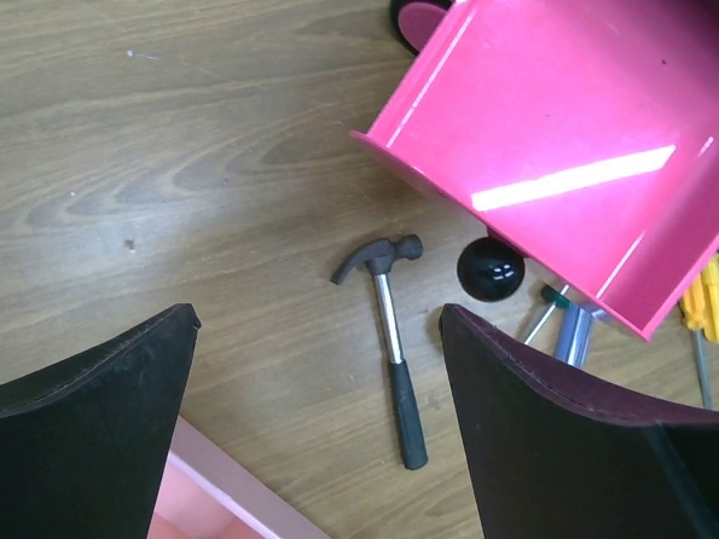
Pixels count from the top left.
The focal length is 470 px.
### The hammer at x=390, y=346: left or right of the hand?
Right.

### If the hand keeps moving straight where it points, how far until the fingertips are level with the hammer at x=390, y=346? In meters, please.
About 0.081 m.

